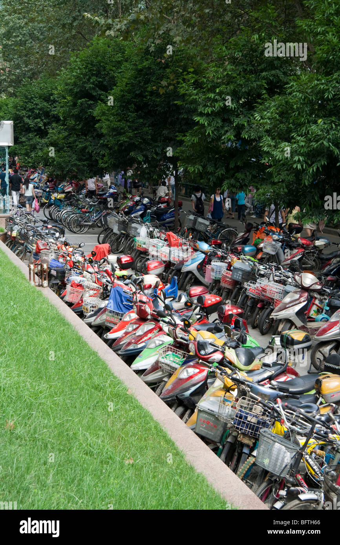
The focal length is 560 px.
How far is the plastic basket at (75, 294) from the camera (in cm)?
887.5
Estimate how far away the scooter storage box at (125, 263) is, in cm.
1091.4
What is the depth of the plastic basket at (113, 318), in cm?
746.1
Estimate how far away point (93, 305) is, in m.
8.227
